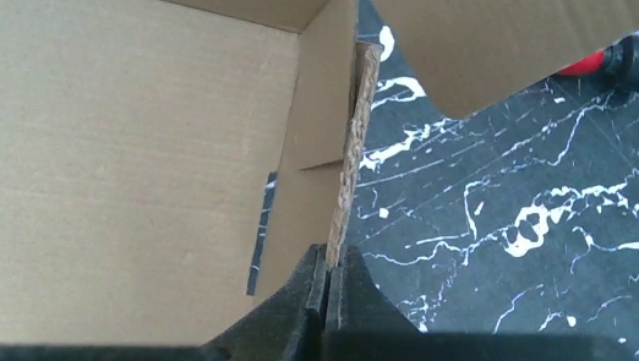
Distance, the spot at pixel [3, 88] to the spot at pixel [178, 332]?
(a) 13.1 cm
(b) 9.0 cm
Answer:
a
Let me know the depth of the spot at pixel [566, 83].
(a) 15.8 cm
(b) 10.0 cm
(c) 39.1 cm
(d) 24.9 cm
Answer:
c
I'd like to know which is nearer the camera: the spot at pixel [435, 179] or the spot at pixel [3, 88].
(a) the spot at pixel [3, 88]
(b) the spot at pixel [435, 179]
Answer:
a
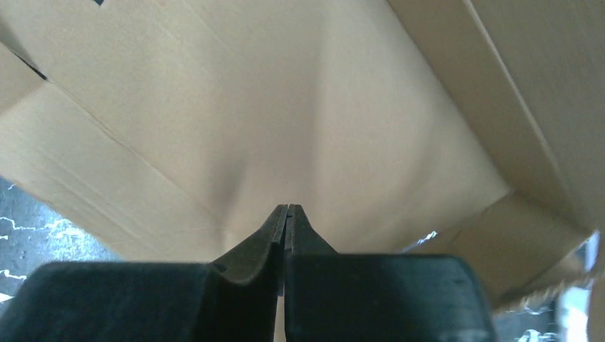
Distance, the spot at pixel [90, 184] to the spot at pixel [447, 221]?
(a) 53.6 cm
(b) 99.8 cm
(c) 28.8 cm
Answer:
c
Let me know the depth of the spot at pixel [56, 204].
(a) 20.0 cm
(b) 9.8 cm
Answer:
a
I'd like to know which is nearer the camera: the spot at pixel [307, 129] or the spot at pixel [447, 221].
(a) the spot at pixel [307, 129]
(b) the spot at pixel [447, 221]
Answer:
a
